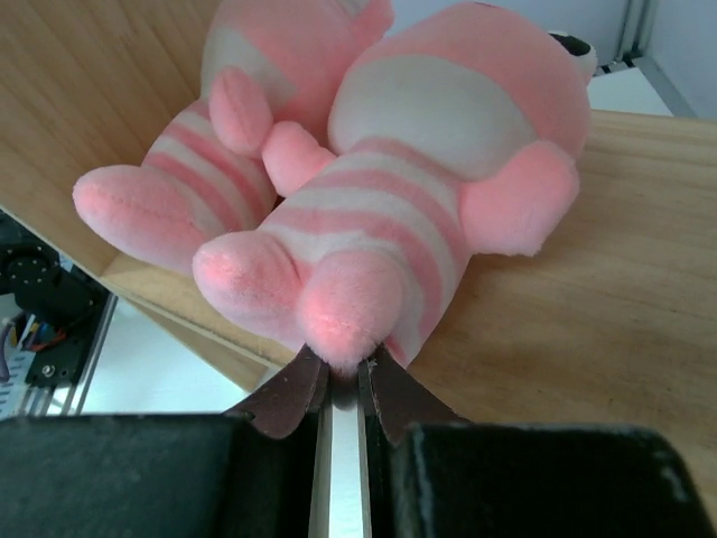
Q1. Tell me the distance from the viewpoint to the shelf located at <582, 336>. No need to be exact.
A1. That's 17 centimeters.

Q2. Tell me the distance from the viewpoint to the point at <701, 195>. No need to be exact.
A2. That's 19 centimeters.

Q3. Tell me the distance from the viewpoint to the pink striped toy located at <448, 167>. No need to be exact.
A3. That's 16 centimeters.

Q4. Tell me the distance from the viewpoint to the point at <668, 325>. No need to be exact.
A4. That's 17 centimeters.

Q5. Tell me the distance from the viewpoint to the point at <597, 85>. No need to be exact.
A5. That's 56 centimeters.

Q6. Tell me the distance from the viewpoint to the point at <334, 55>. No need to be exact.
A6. That's 21 centimeters.

